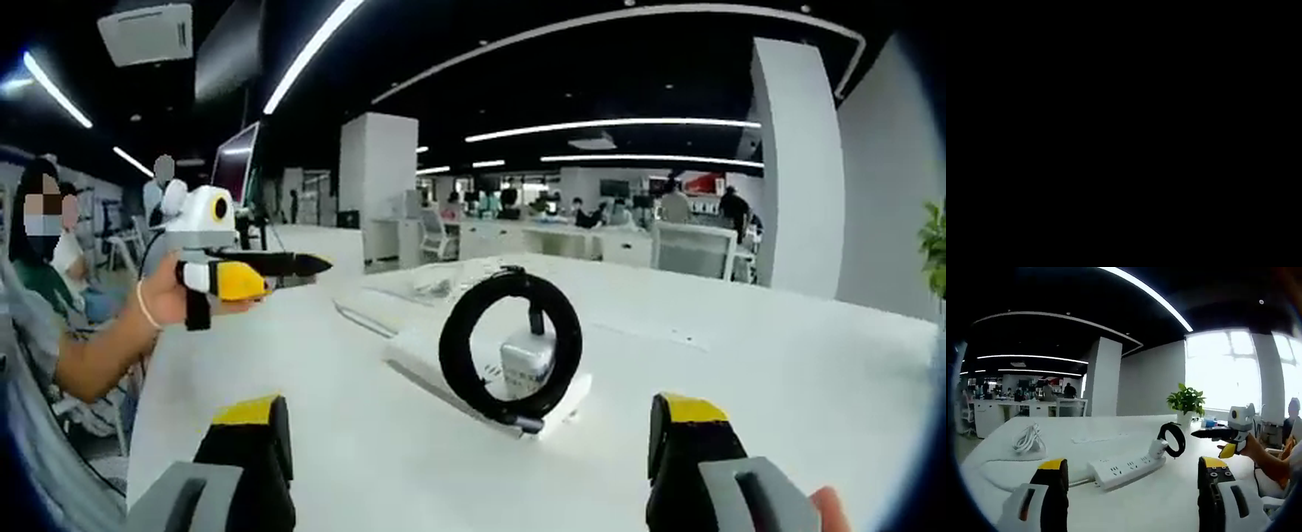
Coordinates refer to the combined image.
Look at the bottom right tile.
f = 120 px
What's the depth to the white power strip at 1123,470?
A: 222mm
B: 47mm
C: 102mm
A
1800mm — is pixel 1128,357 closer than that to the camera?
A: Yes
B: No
B
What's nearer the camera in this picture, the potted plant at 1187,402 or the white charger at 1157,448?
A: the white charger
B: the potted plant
A
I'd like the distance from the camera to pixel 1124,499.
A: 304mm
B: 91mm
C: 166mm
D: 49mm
C
